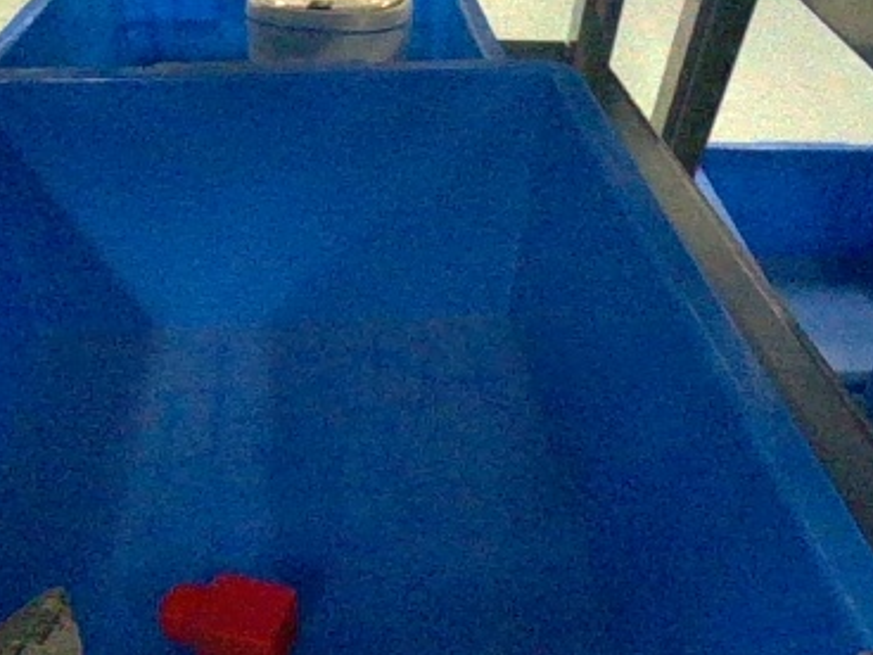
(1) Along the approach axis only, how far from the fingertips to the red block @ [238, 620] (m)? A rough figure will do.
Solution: 0.23m.
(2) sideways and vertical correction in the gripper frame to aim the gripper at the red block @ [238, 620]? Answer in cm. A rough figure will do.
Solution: 8cm to the left, 21cm down.
